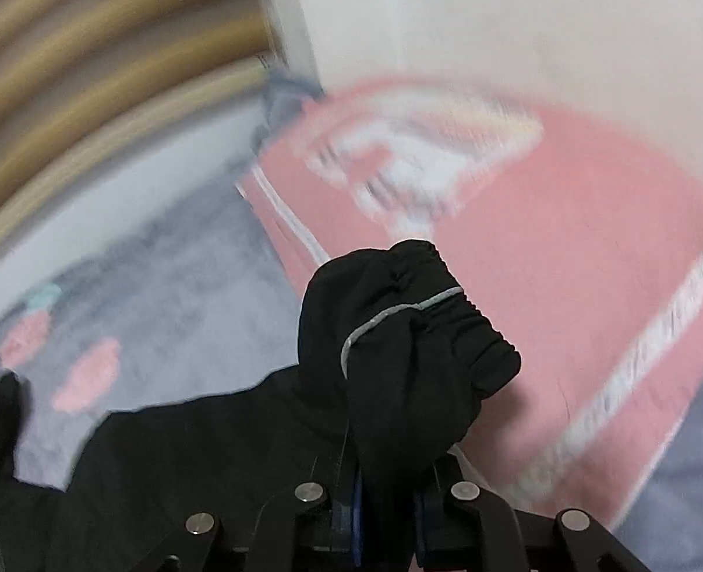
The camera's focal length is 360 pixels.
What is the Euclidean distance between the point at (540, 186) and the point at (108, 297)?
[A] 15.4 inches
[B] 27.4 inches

[B] 27.4 inches

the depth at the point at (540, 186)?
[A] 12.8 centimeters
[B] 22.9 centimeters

[B] 22.9 centimeters

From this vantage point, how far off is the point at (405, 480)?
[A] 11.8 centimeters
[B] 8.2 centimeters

[B] 8.2 centimeters

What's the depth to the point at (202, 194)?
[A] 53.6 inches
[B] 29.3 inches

[B] 29.3 inches

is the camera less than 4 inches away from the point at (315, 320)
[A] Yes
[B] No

[B] No

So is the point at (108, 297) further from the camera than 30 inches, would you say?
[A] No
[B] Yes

[A] No

